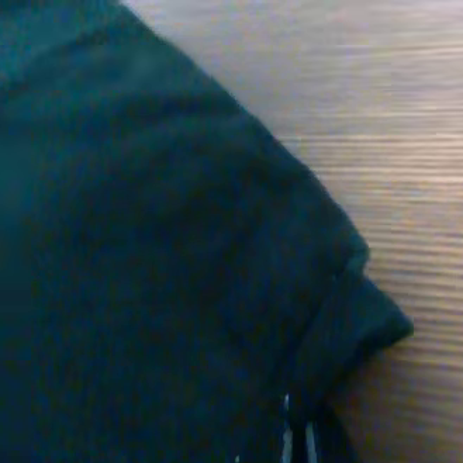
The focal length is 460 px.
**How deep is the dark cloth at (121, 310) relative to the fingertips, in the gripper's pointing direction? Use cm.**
2.7

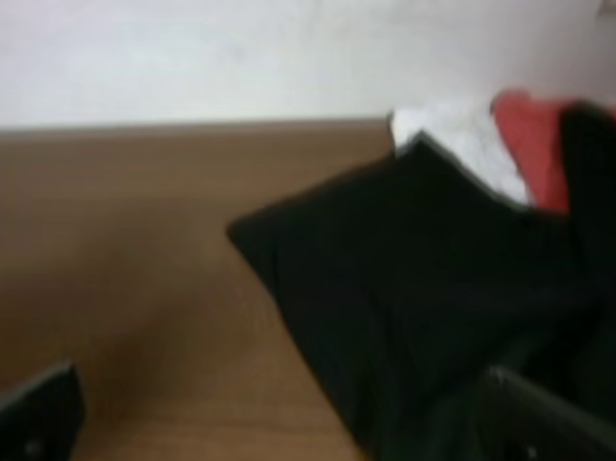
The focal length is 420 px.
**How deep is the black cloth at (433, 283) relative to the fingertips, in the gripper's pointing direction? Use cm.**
26.6

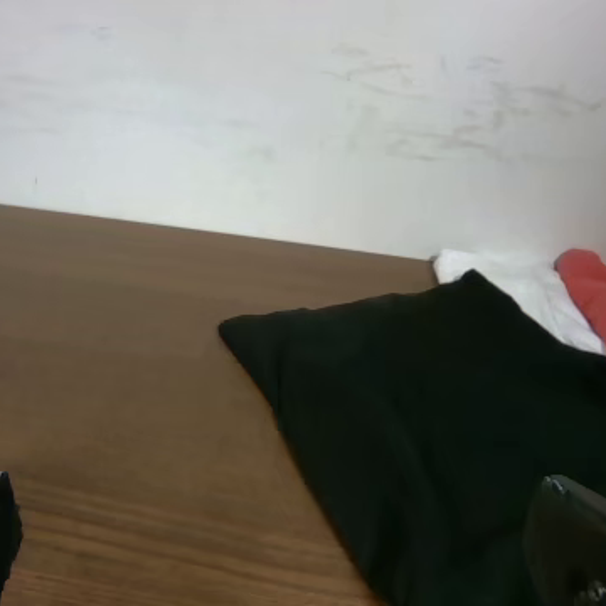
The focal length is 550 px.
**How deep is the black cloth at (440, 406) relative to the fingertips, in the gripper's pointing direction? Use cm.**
25.0

